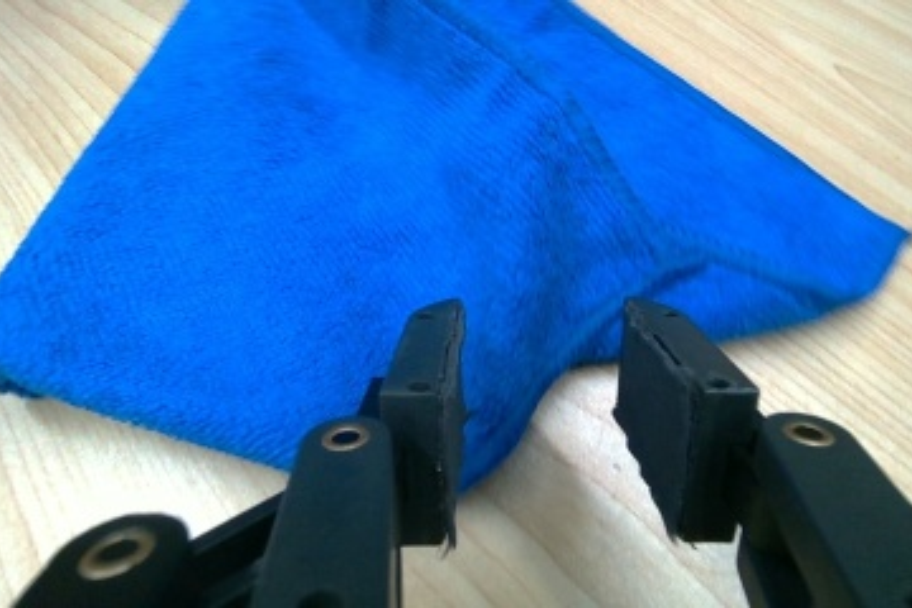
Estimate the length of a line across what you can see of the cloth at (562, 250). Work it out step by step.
Real span: about 22.1 cm
Edge pixels: (59, 190), (871, 288)
Apparent span = sqrt((871 - 59)^2 + (288 - 190)^2) = 818 px
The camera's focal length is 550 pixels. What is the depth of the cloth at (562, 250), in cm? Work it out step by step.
Depth = focal length * real span / apparent span = 550 * 22.1 / 818 = 14.9 cm
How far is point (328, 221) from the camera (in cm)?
14.6
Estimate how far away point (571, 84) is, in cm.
18.6
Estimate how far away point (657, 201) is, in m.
0.16
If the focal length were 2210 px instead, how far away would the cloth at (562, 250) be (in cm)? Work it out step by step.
Depth = focal length * real span / apparent span = 2210 * 22.1 / 818 = 59.7 cm
